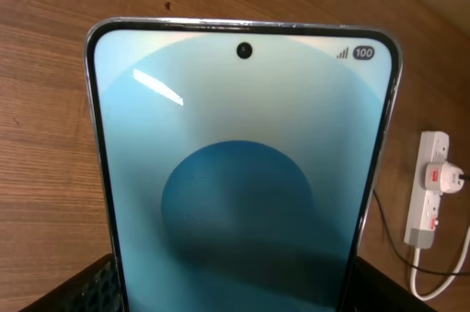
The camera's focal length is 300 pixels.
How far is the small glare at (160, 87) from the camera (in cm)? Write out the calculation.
Physical size ≈ 1.3 cm
Edge pixels: (133, 72), (182, 100)
Apparent size = √((182 - 133)² + (100 - 72)²) = 56 px
Depth = focal length · physical size / apparent size = 300 · 1.3 / 56 = 7.0 cm
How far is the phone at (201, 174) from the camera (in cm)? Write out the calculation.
Physical size ≈ 7.1 cm
Edge pixels: (102, 174), (373, 174)
Apparent size = 373 - 102 = 271 px
Depth = focal length · physical size / apparent size = 300 · 7.1 / 271 = 7.9 cm
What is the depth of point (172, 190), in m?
0.079
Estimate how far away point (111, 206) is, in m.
0.081
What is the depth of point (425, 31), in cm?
50.8
